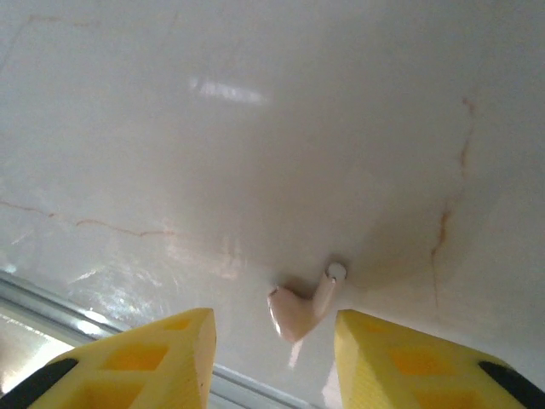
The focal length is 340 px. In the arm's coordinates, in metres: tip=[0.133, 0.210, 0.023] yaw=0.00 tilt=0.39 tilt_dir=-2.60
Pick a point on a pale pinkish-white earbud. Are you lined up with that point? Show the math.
Pale pinkish-white earbud: at (295, 314)
Where the gripper would land: (286, 296)
Error right in the image ~ 0.004 m
Error up in the image ~ -0.006 m
Image right, in the arm's axes = (cos(yaw), sin(yaw)) = (cos(0.00), sin(0.00)) = (1.000, 0.000)
Image up, in the arm's axes = (-sin(yaw), cos(yaw)) = (0.000, 1.000)
Move = error right * image right + error up * image up = 0.004 * (1.000, 0.000) + (-0.006) * (0.000, 1.000) = (0.004, -0.006) m
Target = tip + move = (0.133, 0.210) + (0.004, -0.006) = (0.137, 0.204) m
Length of the move = sqrt(0.004**2 + (-0.006)**2) = 0.007 m
Lined up (within 0.02 m)? 0.007 < 0.02, so yes
